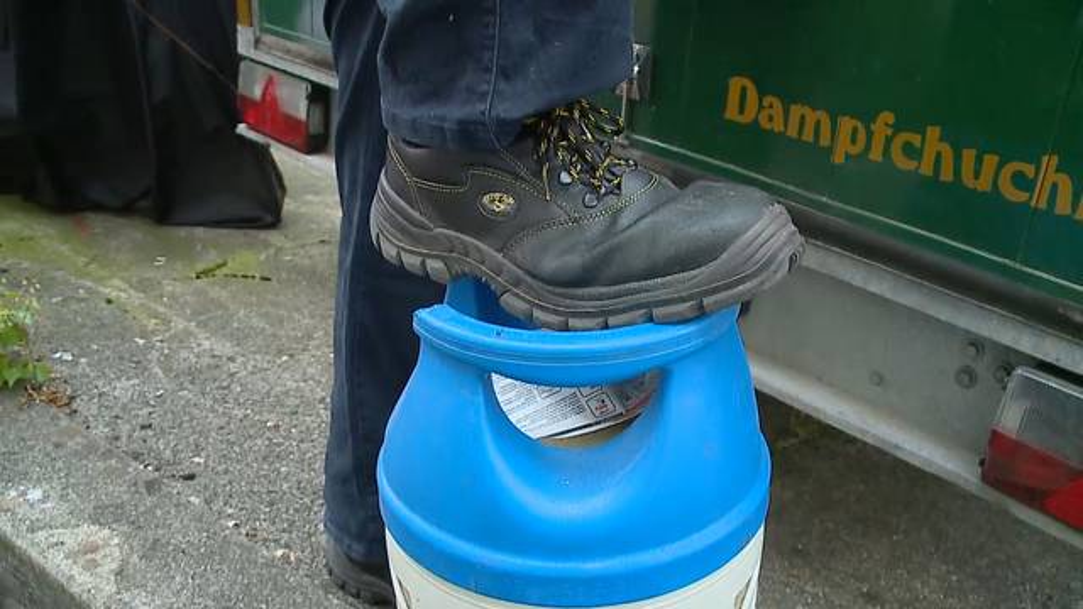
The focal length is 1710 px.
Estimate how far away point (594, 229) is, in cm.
125.8
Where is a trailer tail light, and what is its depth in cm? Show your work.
Pixel: (283, 107)
Endpoints: (241, 75), (325, 139)
Apparent size = sqrt((325 - 241)^2 + (139 - 75)^2) = 106 px
True size: about 14.0 cm
Distance from the camera = focal length * true size / apparent size = 1710 * 14.0 / 106 = 225.8 cm
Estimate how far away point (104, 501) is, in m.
1.804
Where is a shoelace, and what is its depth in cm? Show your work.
Pixel: (581, 146)
Endpoints: (544, 114), (621, 178)
Apparent size = sqrt((621 - 544)^2 + (178 - 114)^2) = 100 px
True size: about 7.6 cm
Distance from the camera = focal length * true size / apparent size = 1710 * 7.6 / 100 = 130.0 cm
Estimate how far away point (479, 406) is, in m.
1.218
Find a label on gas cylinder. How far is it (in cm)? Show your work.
Pixel: (572, 405)
Endpoints: (501, 406), (648, 401)
Apparent size = sqrt((648 - 501)^2 + (406 - 401)^2) = 147 px
True size: about 11.7 cm
Distance from the camera = focal length * true size / apparent size = 1710 * 11.7 / 147 = 136.1 cm
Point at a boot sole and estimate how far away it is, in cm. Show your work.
Pixel: (589, 305)
Endpoints: (379, 251), (786, 274)
Apparent size = sqrt((786 - 379)^2 + (274 - 251)^2) = 408 px
True size: about 29.5 cm
Distance from the camera = focal length * true size / apparent size = 1710 * 29.5 / 408 = 123.6 cm
